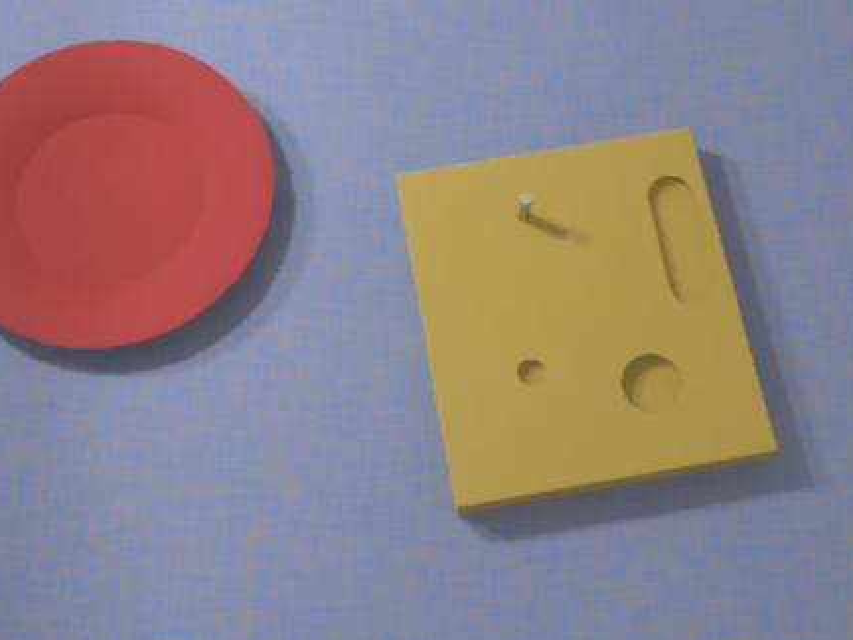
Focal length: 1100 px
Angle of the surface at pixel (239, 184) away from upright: 77°
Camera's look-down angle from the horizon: 70°
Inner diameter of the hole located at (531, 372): 1.4 cm
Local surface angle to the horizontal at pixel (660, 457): 0°
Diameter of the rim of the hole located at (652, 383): 3.0 cm
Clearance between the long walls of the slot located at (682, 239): 2.4 cm
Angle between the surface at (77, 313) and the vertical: 76°
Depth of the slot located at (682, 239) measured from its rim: 0.5 cm
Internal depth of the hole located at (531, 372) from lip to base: 0.4 cm
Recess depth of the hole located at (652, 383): 0.7 cm
